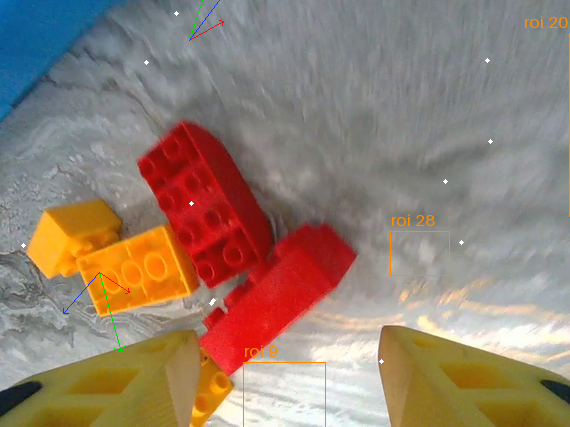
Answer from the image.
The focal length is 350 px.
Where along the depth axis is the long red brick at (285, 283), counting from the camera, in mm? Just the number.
117
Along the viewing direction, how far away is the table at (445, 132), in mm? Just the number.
117
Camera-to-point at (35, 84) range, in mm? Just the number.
190
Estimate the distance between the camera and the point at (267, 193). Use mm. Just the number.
148
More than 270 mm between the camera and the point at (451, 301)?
No.
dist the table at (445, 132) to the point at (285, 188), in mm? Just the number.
63
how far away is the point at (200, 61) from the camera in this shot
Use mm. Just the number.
148
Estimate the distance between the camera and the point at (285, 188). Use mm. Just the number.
144
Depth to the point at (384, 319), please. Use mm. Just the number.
139
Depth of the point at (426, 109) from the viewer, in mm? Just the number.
117
